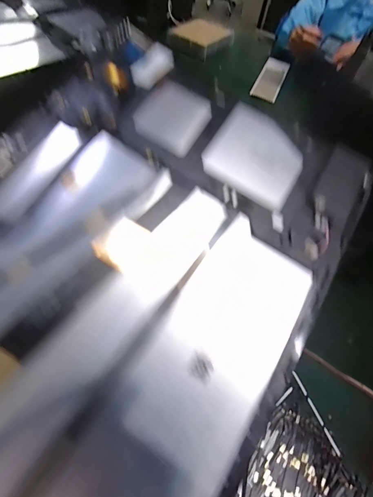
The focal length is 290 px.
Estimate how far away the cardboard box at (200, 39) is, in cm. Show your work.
Edges: (171, 27), (226, 46)
Physical size ~ 21.3 cm
Apparent size = sqrt((226 - 171)**2 + (46 - 27)**2) = 58 px
Distance from the camera = focal length * physical size / apparent size = 290 * 21.3 / 58 = 106.5 cm
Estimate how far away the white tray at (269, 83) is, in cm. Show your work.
Edges: (278, 59), (260, 99)
Physical size ~ 15.3 cm
Apparent size = sqrt((278 - 260)**2 + (99 - 59)**2) = 44 px
Distance from the camera = focal length * physical size / apparent size = 290 * 15.3 / 44 = 100.8 cm
